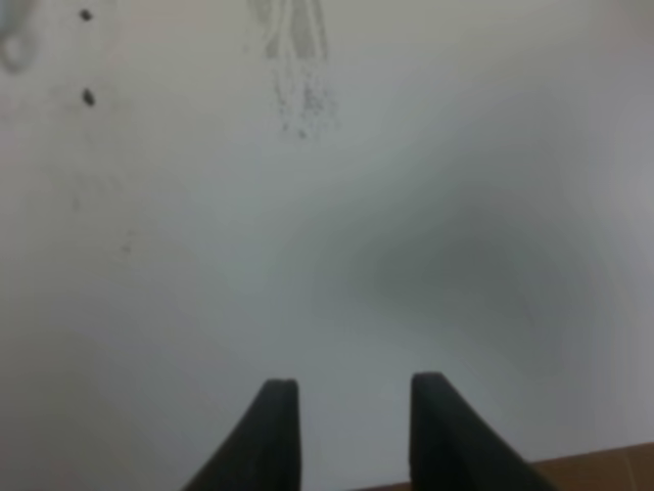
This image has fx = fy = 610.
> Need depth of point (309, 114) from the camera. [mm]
~404 millimeters
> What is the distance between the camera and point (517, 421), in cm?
~35 centimeters
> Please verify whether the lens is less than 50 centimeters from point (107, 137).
Yes
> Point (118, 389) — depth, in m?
~0.36 meters
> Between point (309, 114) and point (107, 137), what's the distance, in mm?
~131 millimeters
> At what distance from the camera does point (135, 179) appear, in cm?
~39 centimeters
